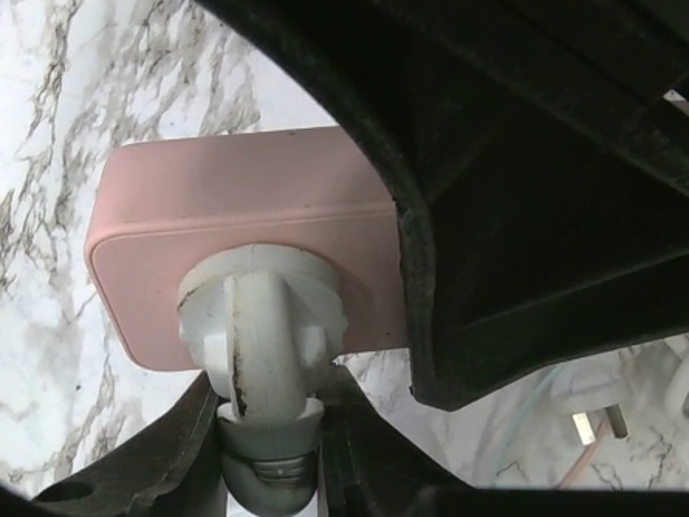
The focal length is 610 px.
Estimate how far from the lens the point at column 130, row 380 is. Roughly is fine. 38 centimetres
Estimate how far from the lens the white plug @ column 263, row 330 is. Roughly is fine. 10 centimetres
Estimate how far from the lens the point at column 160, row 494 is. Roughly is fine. 7 centimetres
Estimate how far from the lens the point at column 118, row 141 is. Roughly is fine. 40 centimetres
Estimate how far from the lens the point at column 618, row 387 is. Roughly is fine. 27 centimetres
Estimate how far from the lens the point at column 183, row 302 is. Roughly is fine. 10 centimetres
